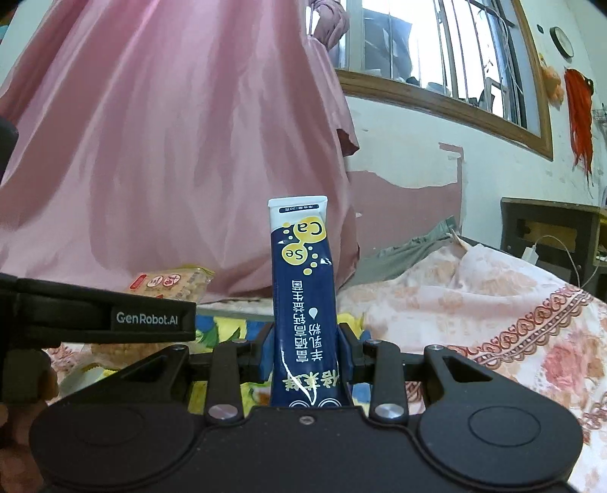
I want to know how far the spot at (265, 269) is from the spot at (546, 226). [millimetres] A rough figure will do. Say it as you would aloud. Answer: eight hundred thirty-five millimetres
Estimate the distance that separates the spot at (257, 170) and the spot at (461, 309). [millimetres] A rough figure will do. Say it as you would aloud. Answer: four hundred sixty-one millimetres
How far are the spot at (412, 52) and the spot at (131, 255) from each other in millimetres? A rough figure will do. Say it as you would aloud. Answer: one thousand forty-five millimetres
which of the spot at (546, 226) and the spot at (118, 312) does the camera see from farther away Answer: the spot at (546, 226)
The spot at (412, 52) or the spot at (131, 255): which one is nearer the camera? Answer: the spot at (131, 255)
Depth estimate for the spot at (257, 170), please. [millimetres] A rough figure will do. Say it as you would aloud. Answer: five hundred sixty millimetres
